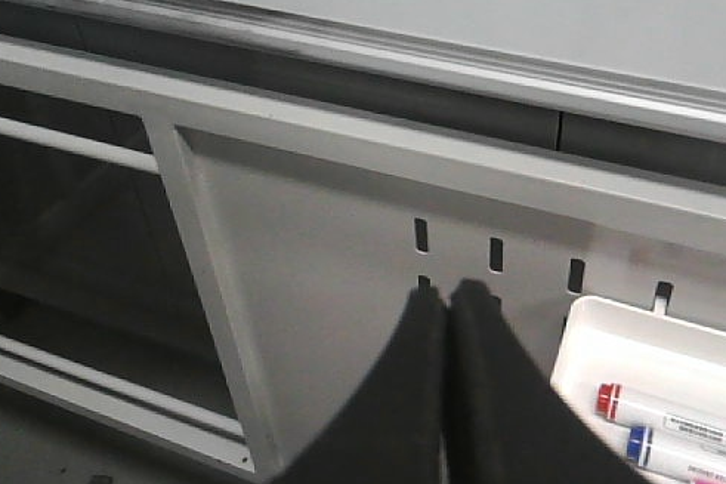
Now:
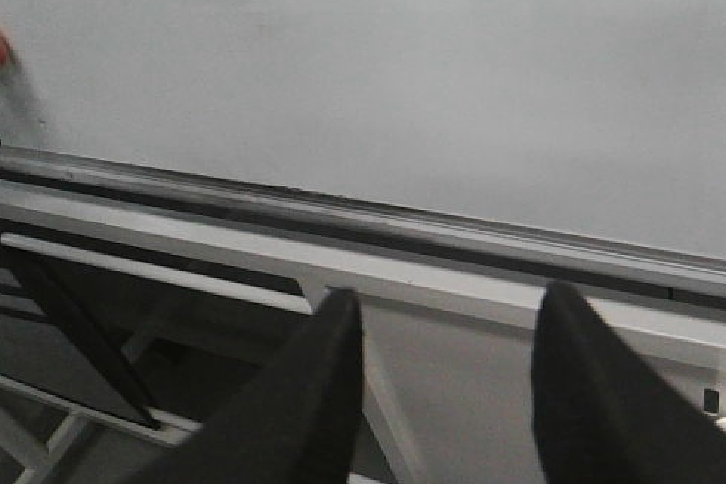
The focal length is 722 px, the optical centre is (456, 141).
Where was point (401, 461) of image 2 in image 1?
[241, 379]
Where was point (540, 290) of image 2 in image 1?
[413, 129]
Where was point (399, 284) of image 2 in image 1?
[259, 120]
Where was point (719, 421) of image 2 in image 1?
[580, 299]
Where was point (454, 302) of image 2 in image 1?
[318, 144]
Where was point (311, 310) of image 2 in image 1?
[157, 168]
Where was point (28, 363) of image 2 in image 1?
out of view
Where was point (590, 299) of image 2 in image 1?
[465, 140]
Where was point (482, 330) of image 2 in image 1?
[346, 191]
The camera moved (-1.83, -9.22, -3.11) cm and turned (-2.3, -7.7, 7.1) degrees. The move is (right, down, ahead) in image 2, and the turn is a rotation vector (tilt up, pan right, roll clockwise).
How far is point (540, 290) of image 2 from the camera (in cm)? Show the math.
In image 1: (413, 129)
Lens distortion: small
Without the rotation = (413, 129) rotated by (2.3, 7.7, -7.1) degrees = (507, 99)
Shift in y = 99 - 290 = -191 px
Pixels from centre = 99 - 141 = -42 px
Depth = (focal length * move down - pixels from centre * move ahead) / shift = (722 * (-9.22) - (-42) * (-3.11)) / (-191) = (-6656.84 - 130.62) / (-191) = -6787.46 / (-191) = 35.5 cm
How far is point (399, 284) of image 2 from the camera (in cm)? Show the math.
In image 1: (259, 120)
Lens distortion: small
Without the rotation = (259, 120) rotated by (2.3, 7.7, -7.1) degrees = (357, 110)
Shift in y = 110 - 284 = -174 px
Pixels from centre = 110 - 141 = -31 px
Depth = (focal length * move down - pixels from centre * move ahead) / shift = (722 * (-9.22) - (-31) * (-3.11)) / (-174) = (-6656.84 - 96.41) / (-174) = -6753.25 / (-174) = 38.8 cm
